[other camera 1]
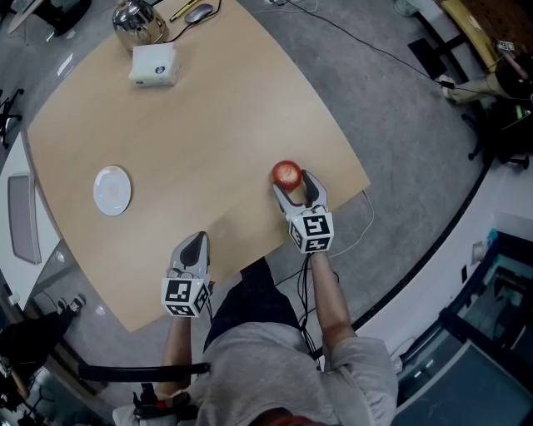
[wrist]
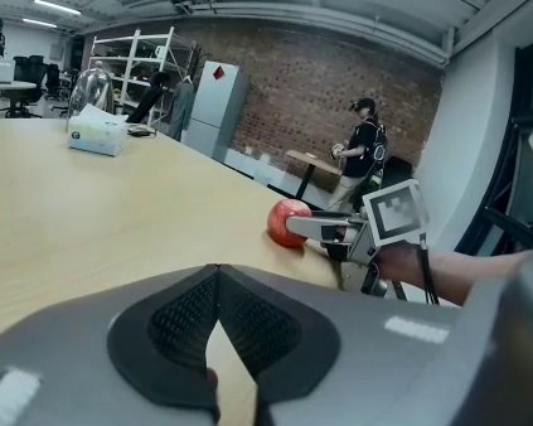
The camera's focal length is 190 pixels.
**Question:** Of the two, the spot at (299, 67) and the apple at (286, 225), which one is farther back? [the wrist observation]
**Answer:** the spot at (299, 67)

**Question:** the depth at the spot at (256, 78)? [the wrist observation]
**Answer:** 2.45 meters

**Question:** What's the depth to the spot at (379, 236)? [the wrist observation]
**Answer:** 0.24 meters

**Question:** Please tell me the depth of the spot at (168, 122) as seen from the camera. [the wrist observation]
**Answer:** 2.74 meters

